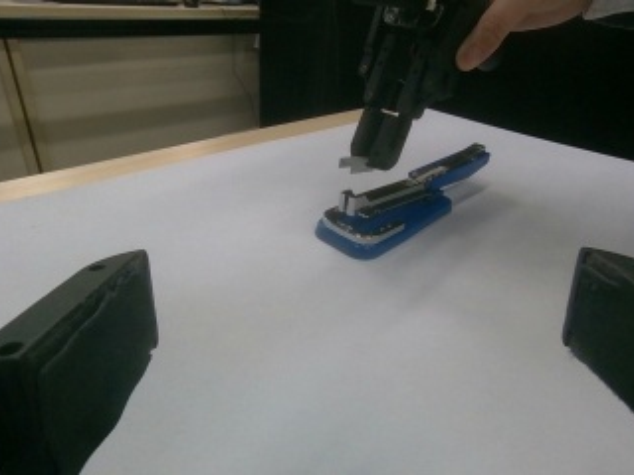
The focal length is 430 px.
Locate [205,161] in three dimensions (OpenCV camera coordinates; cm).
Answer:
(-11.8, -8.1, 45.4)

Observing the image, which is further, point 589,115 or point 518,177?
point 589,115

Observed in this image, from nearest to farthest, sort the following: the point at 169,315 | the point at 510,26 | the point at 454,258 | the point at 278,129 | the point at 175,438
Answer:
the point at 175,438, the point at 169,315, the point at 510,26, the point at 454,258, the point at 278,129

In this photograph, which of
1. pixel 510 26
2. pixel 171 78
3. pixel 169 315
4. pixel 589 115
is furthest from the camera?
pixel 171 78

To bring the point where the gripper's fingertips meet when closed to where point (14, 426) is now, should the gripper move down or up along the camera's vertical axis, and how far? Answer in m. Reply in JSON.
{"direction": "down", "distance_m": 0.017}

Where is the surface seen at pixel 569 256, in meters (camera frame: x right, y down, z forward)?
(0.201, 0.015, 0.341)

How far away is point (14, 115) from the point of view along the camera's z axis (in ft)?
3.91

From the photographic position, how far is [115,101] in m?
1.36

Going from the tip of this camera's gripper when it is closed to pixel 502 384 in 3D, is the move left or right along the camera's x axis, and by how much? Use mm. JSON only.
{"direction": "right", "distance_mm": 87}

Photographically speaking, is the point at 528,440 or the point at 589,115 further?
the point at 589,115

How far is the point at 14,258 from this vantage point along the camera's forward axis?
0.29 m

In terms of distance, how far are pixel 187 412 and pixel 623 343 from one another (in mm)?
177

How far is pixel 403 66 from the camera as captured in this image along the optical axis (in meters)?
0.31

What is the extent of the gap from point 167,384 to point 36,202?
23.9 centimetres

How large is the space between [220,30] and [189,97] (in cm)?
37.6

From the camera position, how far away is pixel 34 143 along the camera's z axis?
4.112ft

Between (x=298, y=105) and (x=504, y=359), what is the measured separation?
1232 millimetres

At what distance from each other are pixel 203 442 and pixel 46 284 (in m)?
0.16

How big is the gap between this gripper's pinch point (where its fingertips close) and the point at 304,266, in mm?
192

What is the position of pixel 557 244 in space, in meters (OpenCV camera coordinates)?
(0.200, 0.006, 0.357)

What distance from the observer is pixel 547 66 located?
0.82 metres

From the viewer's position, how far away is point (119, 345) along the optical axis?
75 mm

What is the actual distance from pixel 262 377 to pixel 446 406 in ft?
0.30

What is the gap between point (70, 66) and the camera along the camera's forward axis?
1232 millimetres

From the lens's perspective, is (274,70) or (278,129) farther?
(274,70)

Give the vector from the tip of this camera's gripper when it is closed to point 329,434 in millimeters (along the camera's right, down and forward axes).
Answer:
(-3, 81, 79)

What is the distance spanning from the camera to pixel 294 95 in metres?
1.36
